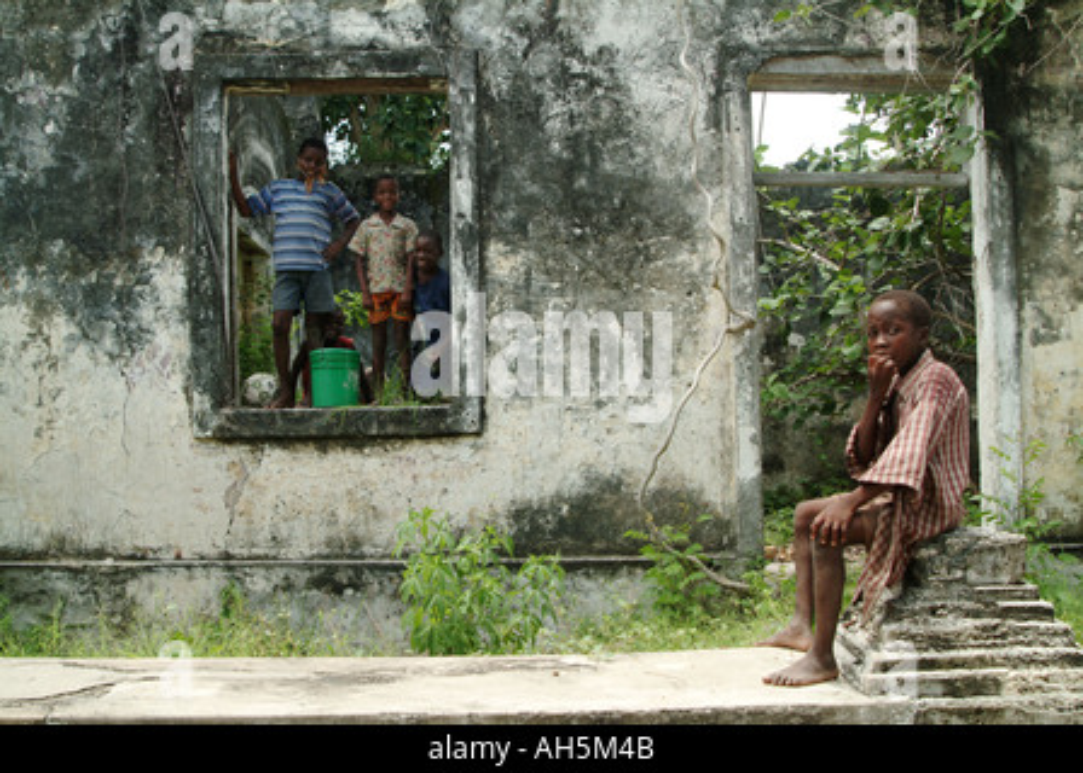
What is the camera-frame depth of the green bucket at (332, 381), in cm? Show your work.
Edge pixels: (335, 347), (335, 407)
True size across the view ≈ 34.1 cm
Apparent size = 407 - 347 = 60 px
Focal length ≈ 1070 px
Distance = focal length × true size / apparent size = 1070 × 34.1 / 60 = 608.1 cm
